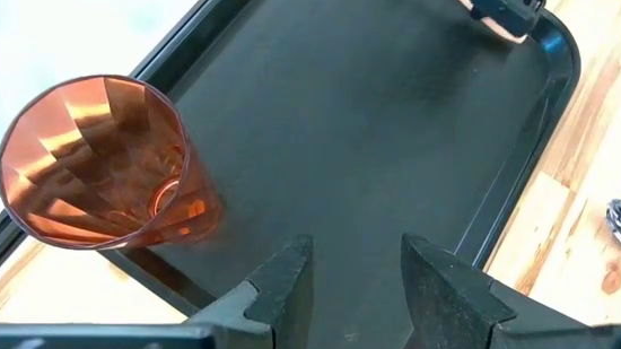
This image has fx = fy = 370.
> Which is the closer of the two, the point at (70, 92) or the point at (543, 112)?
the point at (70, 92)
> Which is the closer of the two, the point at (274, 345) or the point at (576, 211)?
the point at (274, 345)
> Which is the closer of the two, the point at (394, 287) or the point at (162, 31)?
the point at (394, 287)
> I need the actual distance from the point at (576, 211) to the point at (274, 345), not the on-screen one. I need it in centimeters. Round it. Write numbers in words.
forty-one centimetres
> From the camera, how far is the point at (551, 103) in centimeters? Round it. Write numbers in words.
thirty-seven centimetres
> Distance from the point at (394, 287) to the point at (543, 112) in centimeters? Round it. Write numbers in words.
twenty-four centimetres
